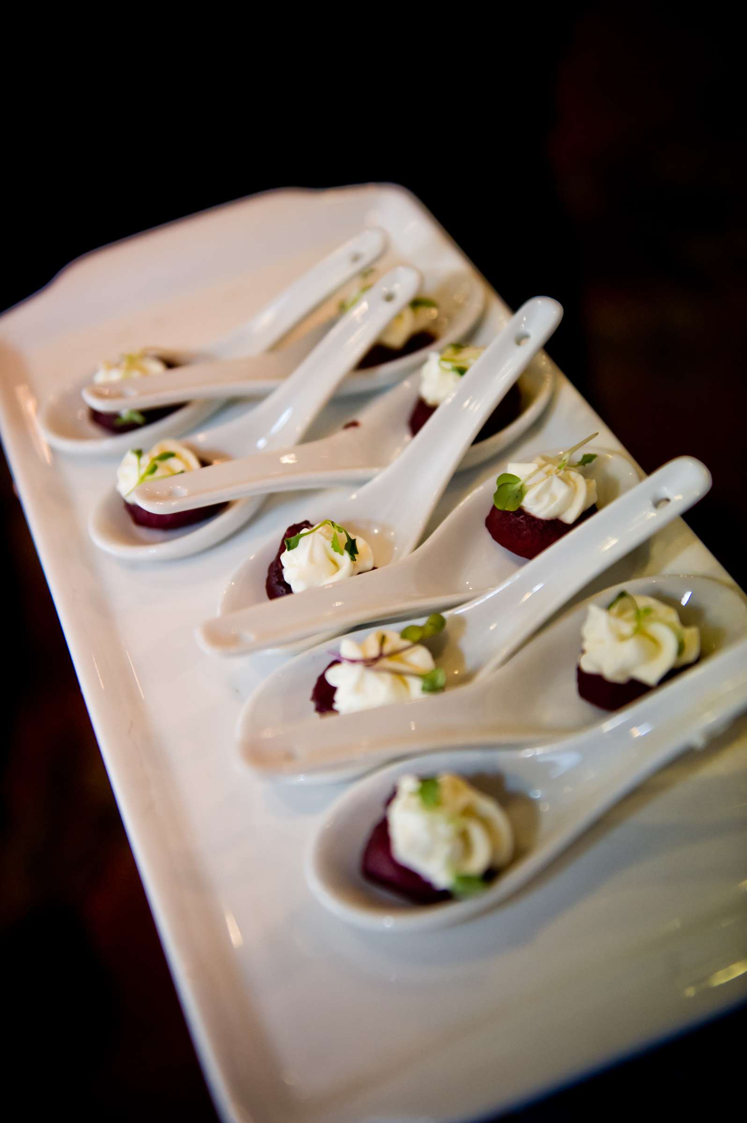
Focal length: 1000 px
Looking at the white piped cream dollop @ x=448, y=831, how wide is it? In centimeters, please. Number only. 2.8
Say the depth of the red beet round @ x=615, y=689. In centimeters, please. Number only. 23.9
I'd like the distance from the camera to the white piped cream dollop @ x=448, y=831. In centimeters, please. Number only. 21.3
